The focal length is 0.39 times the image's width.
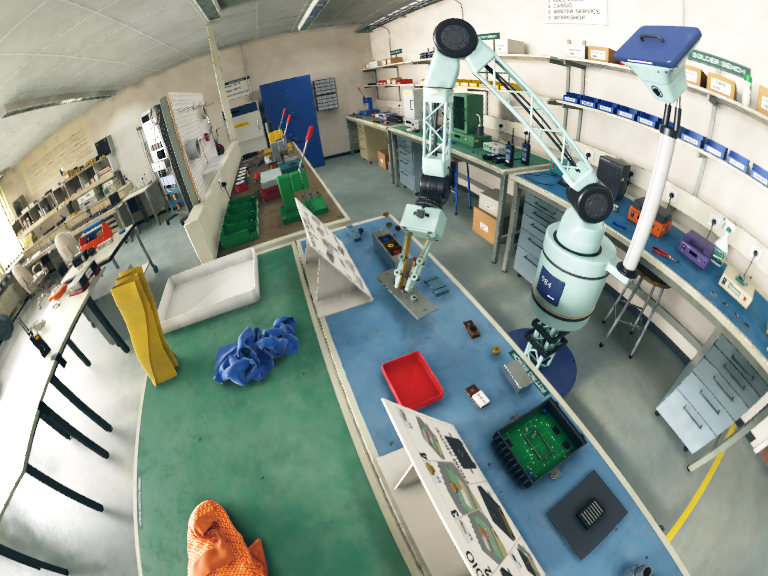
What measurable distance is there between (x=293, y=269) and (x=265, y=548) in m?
0.996

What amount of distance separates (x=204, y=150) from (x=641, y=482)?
3.257m

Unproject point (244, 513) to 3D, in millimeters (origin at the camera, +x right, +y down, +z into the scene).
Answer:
(-315, 509, 489)

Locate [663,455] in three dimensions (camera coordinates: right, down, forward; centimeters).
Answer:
(163.0, 97.7, 99.5)

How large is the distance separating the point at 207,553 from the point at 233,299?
83.7 cm

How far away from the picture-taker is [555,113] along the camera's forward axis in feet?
6.387

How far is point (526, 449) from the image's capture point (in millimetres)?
549

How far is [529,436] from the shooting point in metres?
0.572

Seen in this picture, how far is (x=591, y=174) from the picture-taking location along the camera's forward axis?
2.341 ft

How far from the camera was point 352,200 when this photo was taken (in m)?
3.814

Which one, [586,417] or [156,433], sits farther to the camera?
[586,417]

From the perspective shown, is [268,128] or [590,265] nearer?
[590,265]

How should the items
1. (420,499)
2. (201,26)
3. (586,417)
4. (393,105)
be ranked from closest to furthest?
(420,499) < (586,417) < (201,26) < (393,105)

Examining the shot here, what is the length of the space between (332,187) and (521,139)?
2.805 metres

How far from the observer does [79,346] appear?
2.095 m

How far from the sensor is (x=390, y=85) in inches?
153.79

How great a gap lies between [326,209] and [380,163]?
374.4cm

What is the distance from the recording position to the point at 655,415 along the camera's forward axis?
1.198m

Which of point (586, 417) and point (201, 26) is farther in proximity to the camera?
point (201, 26)

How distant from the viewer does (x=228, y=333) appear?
0.938m

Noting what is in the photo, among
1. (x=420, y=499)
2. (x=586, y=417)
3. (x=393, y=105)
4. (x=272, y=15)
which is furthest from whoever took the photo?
(x=393, y=105)

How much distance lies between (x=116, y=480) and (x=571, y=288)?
277.7 cm

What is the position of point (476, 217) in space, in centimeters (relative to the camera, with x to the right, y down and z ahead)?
(91.9, -70.1, 282.4)
